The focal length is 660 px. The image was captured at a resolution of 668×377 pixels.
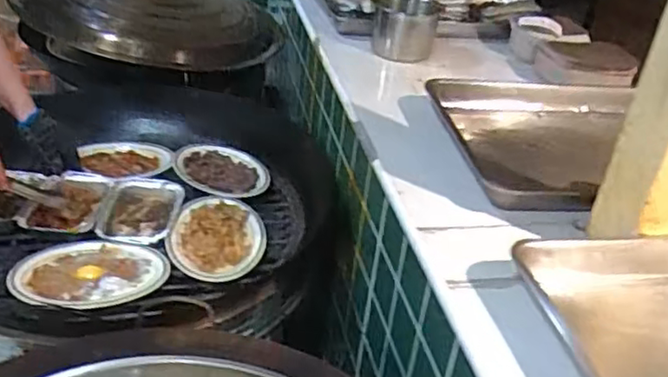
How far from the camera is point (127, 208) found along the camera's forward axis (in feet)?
4.29

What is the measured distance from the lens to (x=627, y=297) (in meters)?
0.80

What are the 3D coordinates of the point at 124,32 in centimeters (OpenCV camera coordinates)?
(-52.7, -39.1, 164.9)

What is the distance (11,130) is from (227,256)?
566mm

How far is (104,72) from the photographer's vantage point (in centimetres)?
162.9

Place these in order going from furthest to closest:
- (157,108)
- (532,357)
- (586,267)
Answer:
(157,108) > (586,267) > (532,357)

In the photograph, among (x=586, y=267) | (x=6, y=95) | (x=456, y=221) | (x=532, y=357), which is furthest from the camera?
(x=6, y=95)

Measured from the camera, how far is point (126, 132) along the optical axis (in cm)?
163.4

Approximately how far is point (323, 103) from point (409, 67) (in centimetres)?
22.0

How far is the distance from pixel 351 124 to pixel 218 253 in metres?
0.34

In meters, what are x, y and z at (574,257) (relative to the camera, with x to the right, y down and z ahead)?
(0.300, 0.086, 0.818)

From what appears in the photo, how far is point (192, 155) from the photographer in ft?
4.92

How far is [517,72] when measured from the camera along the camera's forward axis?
1.49 metres

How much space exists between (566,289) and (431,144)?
1.348ft

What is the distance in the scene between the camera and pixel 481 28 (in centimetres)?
162.9

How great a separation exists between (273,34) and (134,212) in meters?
0.75

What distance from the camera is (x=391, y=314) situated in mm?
993

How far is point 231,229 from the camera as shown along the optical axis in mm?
1245

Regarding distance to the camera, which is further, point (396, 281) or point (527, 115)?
point (527, 115)

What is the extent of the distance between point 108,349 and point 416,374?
0.42 metres

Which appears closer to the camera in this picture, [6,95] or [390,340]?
[390,340]

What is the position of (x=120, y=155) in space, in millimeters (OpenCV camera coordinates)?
(-480, -73, 1472)
